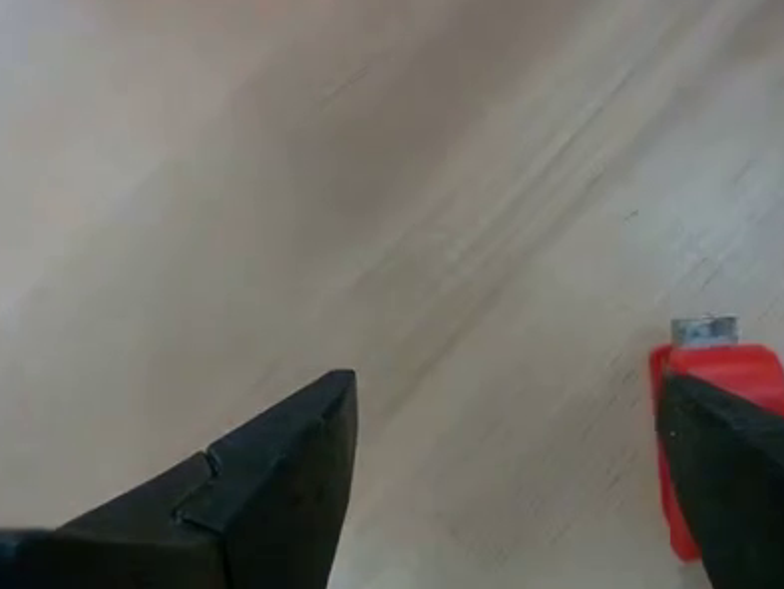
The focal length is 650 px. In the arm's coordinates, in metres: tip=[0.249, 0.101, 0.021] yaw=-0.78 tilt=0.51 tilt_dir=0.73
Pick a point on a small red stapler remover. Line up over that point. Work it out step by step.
Small red stapler remover: pixel (707, 354)
Going straight down, the gripper lands at: (500, 413)
Gap right in the picture ≈ 0.037 m
Gap up in the picture ≈ 0.011 m
Picture right, in the arm's axes = (cos(yaw), sin(yaw)) = (cos(-0.78), sin(-0.78)) = (0.711, -0.703)
Picture up, in the arm's axes = (-sin(yaw), cos(yaw)) = (0.703, 0.711)
Move = gap right × picture right + gap up × picture up = 0.037 × (0.711, -0.703) + 0.011 × (0.703, 0.711) = (0.034, -0.018) m
New position = tip + move = (0.249, 0.101) + (0.034, -0.018) = (0.283, 0.083) m
Length of the move = √(0.034² + (-0.018)²) = 0.038 m
Lined up already (within 0.02 m)? 0.038 ≥ 0.02, so no
